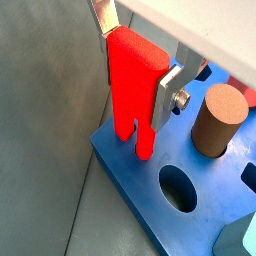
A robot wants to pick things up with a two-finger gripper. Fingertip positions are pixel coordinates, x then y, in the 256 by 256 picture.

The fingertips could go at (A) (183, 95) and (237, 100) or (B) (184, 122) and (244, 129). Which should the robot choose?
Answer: B

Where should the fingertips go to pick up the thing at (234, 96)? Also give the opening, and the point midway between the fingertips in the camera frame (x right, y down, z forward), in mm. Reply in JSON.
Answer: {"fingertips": [[189, 108], [242, 146]], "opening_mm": 62, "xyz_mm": [102, -3, 178]}

